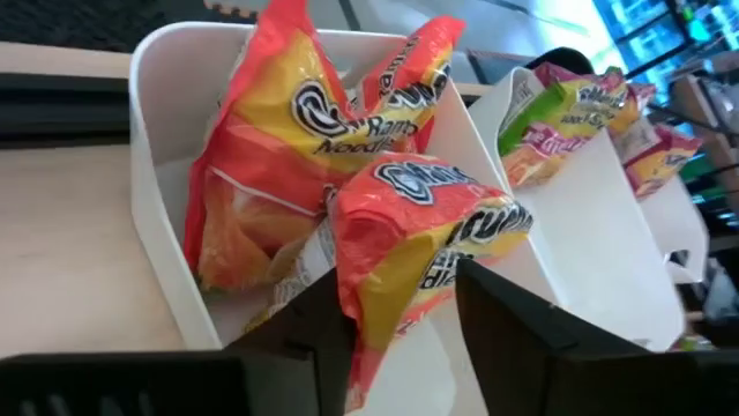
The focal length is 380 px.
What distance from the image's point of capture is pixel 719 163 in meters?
1.271

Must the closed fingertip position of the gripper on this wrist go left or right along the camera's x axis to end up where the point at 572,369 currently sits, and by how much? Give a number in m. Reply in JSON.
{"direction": "right", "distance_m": 0.019}

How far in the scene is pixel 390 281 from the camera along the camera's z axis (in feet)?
0.245

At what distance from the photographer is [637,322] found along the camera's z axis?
0.887 ft

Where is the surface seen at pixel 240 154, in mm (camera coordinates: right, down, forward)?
(-40, -17, 112)

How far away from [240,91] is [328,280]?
0.200ft

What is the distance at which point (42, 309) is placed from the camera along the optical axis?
0.415ft

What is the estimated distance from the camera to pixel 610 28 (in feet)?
9.993

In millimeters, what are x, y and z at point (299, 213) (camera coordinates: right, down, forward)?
(-24, 0, 124)

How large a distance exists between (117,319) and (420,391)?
151 mm

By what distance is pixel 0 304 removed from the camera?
12.1 centimetres

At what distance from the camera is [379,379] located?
0.631ft

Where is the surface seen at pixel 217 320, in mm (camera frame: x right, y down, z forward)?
(-65, 46, 156)

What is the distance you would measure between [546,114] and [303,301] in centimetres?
21.4

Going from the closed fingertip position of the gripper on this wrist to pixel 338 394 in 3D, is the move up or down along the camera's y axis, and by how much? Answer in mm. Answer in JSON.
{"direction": "down", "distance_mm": 19}

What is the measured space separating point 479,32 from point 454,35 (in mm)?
2306

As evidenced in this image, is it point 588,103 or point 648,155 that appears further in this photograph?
point 648,155

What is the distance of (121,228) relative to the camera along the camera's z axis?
14.9 cm

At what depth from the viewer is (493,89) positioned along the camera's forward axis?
234mm

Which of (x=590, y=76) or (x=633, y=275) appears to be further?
(x=633, y=275)

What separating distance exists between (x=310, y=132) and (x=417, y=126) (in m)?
0.049

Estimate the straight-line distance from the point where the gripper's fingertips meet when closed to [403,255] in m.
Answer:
0.038

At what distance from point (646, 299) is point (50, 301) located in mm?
350

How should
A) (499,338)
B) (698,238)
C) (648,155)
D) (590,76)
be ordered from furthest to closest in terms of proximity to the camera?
1. (698,238)
2. (648,155)
3. (590,76)
4. (499,338)

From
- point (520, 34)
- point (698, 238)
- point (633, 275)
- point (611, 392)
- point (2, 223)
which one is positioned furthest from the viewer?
point (520, 34)

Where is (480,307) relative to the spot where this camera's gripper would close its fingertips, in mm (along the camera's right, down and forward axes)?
(15, 3, -23)

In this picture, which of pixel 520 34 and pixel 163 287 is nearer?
pixel 163 287
